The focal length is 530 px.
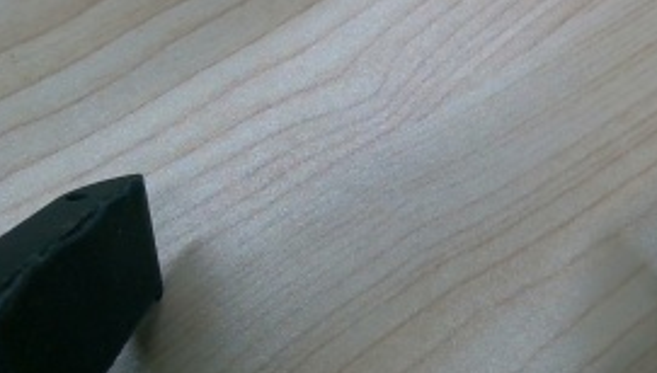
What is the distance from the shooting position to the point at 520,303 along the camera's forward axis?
0.10 m

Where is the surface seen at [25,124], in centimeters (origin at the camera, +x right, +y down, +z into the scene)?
(-6.5, -1.3, 12.1)

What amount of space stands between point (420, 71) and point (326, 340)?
63 mm

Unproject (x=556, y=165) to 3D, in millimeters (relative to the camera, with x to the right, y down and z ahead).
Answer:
(48, -4, 108)

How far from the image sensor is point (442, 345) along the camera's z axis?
95 millimetres

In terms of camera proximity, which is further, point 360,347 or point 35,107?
point 35,107

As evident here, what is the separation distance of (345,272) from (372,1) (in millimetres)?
67

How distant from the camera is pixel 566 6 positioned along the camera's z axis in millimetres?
124

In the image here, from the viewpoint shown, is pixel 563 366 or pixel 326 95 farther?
pixel 326 95

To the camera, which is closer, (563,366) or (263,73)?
(563,366)

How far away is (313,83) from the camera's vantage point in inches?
4.71

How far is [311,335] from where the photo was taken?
98 millimetres

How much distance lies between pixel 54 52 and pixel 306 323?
0.09m

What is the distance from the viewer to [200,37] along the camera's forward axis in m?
0.13

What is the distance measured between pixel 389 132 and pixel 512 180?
0.092 feet

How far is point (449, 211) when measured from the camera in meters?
0.10

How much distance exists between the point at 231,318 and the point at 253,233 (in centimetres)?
1.7

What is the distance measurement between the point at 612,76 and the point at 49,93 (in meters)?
0.13

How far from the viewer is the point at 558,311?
0.314 ft

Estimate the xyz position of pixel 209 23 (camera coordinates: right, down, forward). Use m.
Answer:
(-0.027, -0.038, 0.129)

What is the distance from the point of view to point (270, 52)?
0.407 feet
